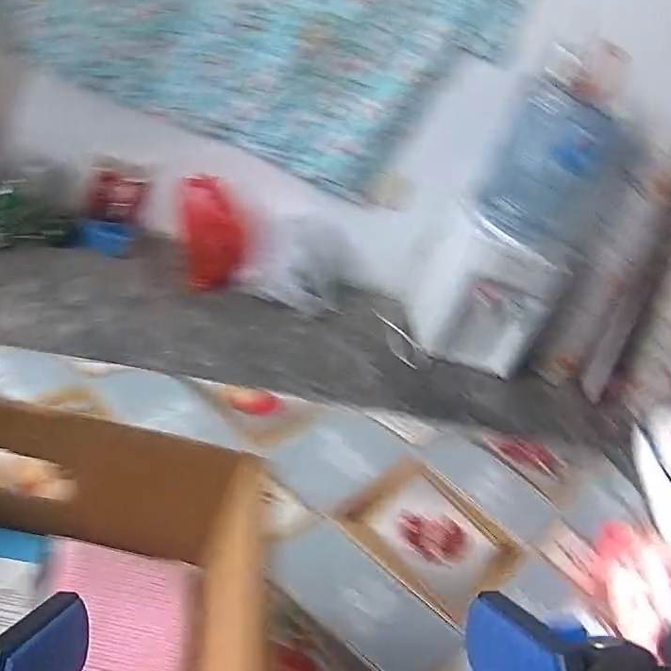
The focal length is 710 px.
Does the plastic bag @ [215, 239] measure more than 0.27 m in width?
no
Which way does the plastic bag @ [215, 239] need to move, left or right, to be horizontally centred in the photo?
right
